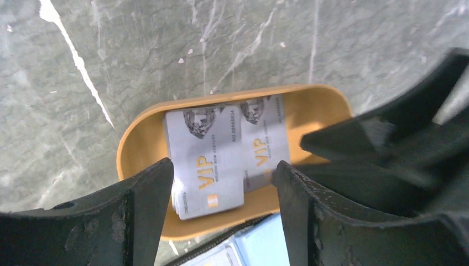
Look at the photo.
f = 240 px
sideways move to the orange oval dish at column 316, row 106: Right: 8.5 centimeters.
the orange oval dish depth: 22.9 centimeters.
